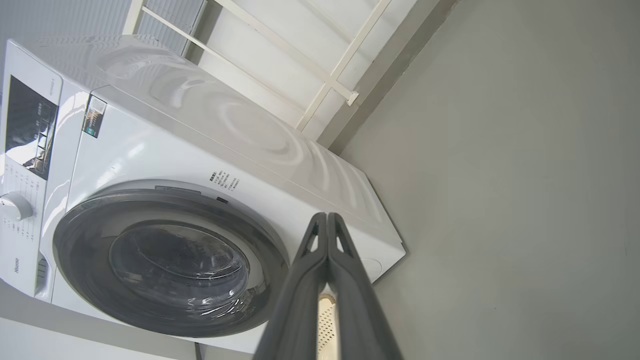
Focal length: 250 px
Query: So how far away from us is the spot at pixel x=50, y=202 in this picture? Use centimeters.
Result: Close to 37.7cm.
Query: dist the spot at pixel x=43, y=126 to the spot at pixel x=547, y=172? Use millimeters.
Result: Somewhere around 816mm.
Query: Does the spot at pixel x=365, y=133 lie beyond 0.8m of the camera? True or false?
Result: True.
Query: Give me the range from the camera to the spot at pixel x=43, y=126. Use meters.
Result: That's 0.338m.
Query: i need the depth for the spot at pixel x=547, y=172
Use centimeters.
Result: Roughly 42.8cm from the viewpoint.
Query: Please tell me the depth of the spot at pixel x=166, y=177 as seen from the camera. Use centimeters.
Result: About 39.6cm.
